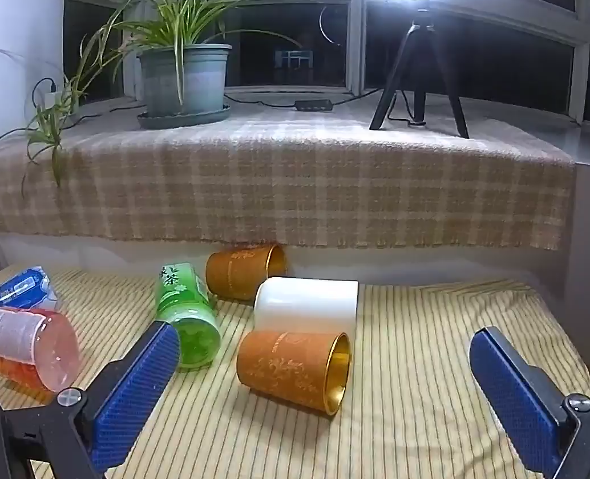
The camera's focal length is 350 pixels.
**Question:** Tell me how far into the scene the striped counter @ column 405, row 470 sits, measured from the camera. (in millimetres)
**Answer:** ~221 millimetres

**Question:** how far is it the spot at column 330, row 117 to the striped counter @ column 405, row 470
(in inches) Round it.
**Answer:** ~17 inches

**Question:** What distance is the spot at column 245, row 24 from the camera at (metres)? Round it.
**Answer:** ~1.02 metres

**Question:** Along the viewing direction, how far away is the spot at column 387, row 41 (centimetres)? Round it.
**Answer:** ~96 centimetres

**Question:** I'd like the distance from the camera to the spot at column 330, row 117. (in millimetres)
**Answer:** ~475 millimetres

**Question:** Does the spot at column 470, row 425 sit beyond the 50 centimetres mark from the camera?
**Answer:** no

